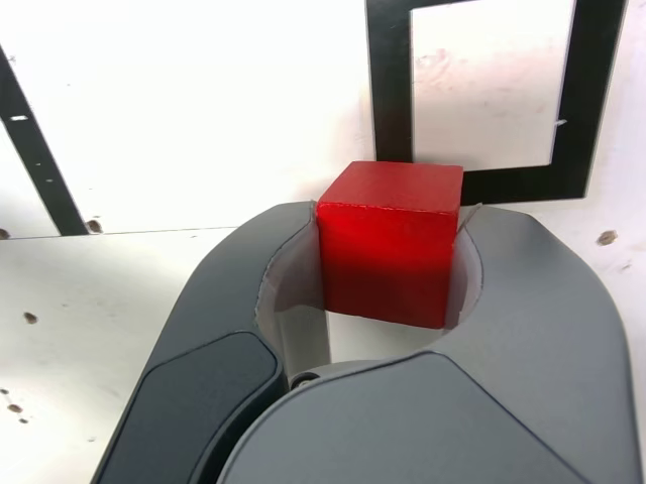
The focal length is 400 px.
**Question:** Between pixel [644, 214] and pixel [62, 298], which is at greater depth? Tell me briefly.
**Answer:** It would be pixel [62, 298].

**Question:** Guess how far pixel [123, 257] is from the lens. Report lengths in inches. No need to be exact. Tell me briefly.
**Answer:** 9 inches or so.

**Question:** Tell me the distance from the viewpoint to pixel [92, 154]. Report lengths in inches. No need to be exact. Tell me briefly.
**Answer:** Maybe 8 inches.

